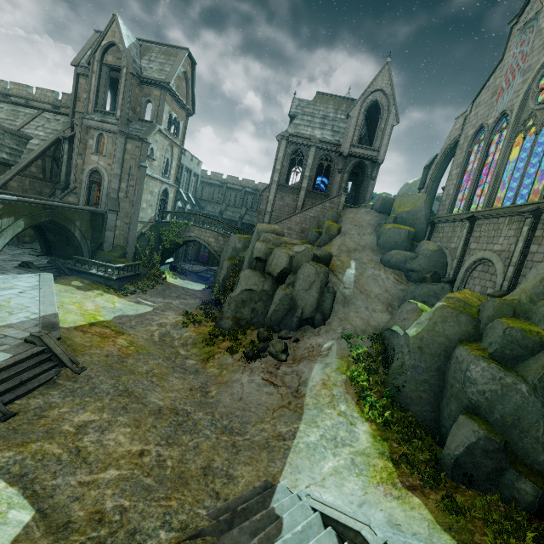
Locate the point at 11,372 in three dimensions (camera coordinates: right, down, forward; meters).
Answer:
(-9.05, 3.50, 9.45)

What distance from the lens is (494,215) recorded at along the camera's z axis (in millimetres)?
16391

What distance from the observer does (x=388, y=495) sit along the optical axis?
8422 millimetres

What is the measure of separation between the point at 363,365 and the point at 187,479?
358 inches

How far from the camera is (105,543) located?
5.76 meters

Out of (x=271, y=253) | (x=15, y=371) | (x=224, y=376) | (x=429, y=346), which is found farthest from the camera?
(x=271, y=253)

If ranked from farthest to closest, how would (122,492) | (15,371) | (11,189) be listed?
(11,189)
(15,371)
(122,492)

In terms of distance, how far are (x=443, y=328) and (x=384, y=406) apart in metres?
4.30

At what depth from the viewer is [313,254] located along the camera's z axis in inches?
666

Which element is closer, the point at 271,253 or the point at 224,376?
the point at 224,376

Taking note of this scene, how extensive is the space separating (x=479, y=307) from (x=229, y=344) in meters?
13.0

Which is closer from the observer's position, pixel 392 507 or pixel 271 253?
pixel 392 507

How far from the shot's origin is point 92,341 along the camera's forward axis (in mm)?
13750

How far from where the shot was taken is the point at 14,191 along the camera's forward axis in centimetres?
2456

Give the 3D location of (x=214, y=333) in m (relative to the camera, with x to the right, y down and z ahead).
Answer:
(-3.48, 3.73, 16.48)

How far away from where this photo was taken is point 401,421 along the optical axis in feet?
36.1

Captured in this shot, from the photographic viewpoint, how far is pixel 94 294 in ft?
67.6

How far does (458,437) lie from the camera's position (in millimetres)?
8859

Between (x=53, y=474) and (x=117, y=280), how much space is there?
18305 millimetres

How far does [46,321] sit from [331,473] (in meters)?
13.9

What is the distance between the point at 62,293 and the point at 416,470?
22.7 metres

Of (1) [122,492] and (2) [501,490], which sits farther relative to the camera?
(2) [501,490]

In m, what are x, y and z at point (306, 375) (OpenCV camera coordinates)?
(1.70, 5.10, 13.42)
